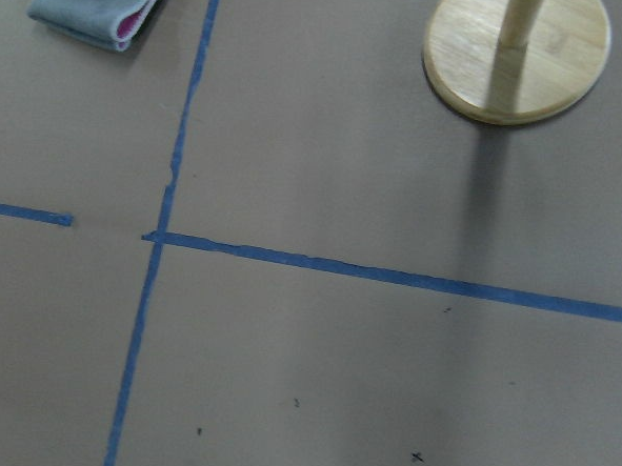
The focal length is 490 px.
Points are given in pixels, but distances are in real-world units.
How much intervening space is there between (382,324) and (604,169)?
0.642 feet

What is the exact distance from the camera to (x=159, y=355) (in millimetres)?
401

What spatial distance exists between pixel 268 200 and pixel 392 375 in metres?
0.169

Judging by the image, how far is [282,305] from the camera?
15.23 inches

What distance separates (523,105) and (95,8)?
381 mm

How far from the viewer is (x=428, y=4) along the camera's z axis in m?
0.406

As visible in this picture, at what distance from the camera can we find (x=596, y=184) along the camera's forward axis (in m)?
0.355

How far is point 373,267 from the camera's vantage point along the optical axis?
37.7 centimetres

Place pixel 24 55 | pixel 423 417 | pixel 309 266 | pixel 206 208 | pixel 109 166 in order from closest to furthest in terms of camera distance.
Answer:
1. pixel 423 417
2. pixel 309 266
3. pixel 206 208
4. pixel 109 166
5. pixel 24 55

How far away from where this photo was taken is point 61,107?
465 millimetres

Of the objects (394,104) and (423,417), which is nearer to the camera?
(423,417)

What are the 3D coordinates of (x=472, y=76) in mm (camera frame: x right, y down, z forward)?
(123, -120, 375)

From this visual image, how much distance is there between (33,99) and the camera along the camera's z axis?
47.4cm

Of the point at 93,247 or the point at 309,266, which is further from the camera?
the point at 93,247

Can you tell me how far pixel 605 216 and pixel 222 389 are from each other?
31.3 cm

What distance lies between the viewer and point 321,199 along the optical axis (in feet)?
1.297

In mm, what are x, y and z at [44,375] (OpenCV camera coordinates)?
(-232, 124, 419)

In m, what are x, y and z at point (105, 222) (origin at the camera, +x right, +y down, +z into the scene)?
(-0.184, -0.009, 0.433)

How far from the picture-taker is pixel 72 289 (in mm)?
428

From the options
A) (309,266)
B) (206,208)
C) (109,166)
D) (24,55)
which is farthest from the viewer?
(24,55)

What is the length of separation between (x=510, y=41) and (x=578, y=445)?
0.289 metres

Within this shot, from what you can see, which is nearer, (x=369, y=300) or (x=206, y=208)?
(x=369, y=300)

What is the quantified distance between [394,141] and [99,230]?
0.882 ft
